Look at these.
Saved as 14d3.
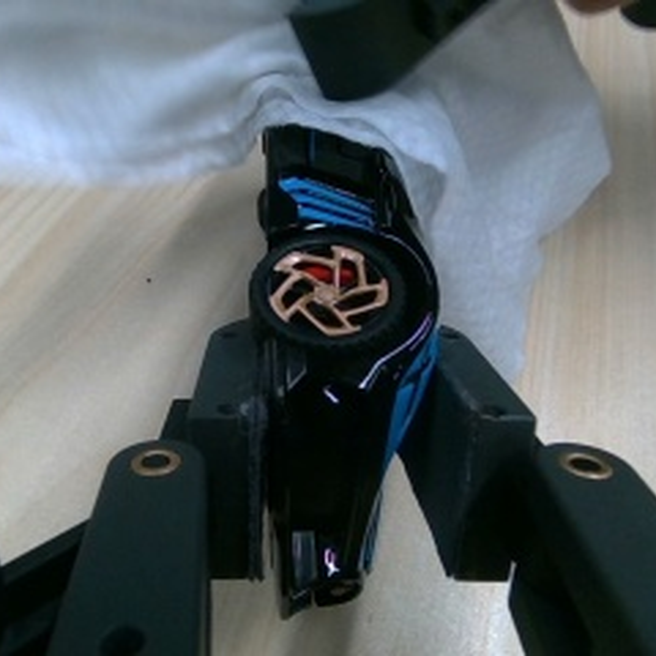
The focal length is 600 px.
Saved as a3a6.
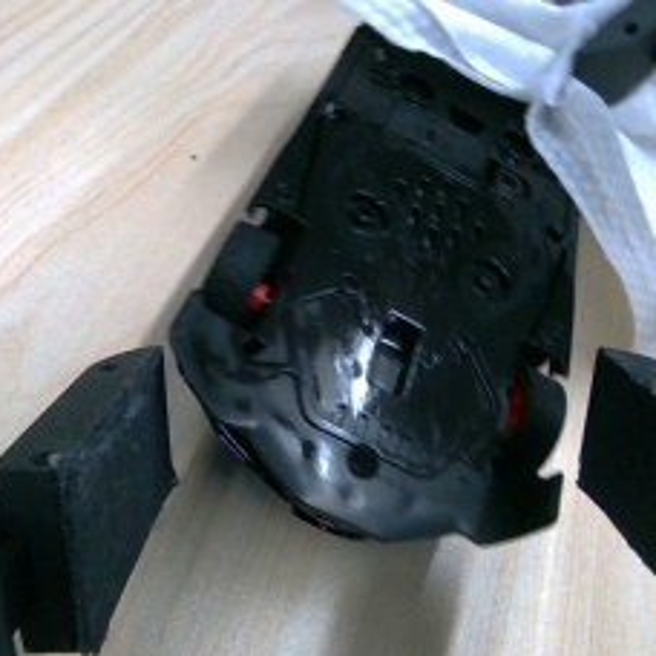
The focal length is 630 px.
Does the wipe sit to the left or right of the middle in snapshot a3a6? right
